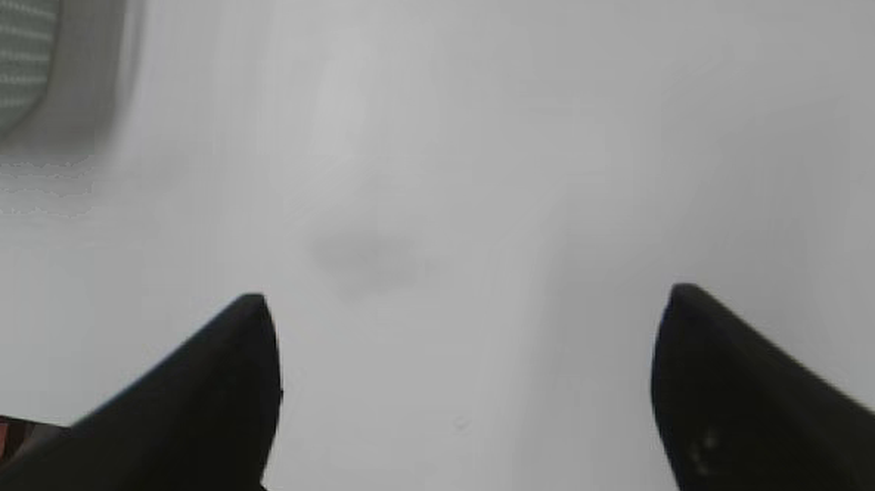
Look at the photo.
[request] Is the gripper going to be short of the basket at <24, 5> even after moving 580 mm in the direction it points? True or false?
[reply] false
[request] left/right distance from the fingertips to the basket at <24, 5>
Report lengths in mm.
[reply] 197 mm left
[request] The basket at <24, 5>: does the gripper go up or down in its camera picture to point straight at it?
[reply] up
